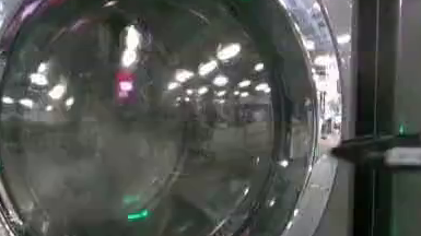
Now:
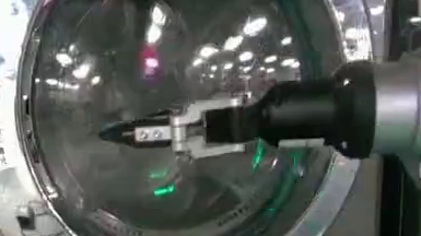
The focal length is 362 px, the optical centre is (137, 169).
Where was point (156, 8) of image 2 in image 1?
[131, 33]
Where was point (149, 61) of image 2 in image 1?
[123, 85]
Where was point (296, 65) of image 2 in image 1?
[268, 89]
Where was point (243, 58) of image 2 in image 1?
[217, 82]
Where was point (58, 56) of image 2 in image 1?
[27, 77]
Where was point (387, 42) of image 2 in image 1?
[354, 68]
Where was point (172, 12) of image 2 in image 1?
[146, 37]
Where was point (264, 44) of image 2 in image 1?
[237, 69]
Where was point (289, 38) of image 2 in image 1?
[261, 64]
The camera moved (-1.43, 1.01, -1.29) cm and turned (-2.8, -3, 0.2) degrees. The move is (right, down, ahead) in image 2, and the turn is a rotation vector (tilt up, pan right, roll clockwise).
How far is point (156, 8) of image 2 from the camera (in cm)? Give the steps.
Same point in image 1: (131, 33)
Lens distortion: small
Corrected for the turn = (131, 33) rotated by (2.8, 3, -0.2) degrees = (150, 12)
Disparity in x = 150 − 156 = -6 px, too small to triangulate
Depth ≈ 44.6 cm
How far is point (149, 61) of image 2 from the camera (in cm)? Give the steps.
Same point in image 1: (123, 85)
Lens distortion: small
Corrected for the turn = (123, 85) rotated by (2.8, 3, -0.2) degrees = (142, 66)
Disparity in x = 142 − 149 = -7 px, too small to triangulate
Depth ≈ 45.7 cm
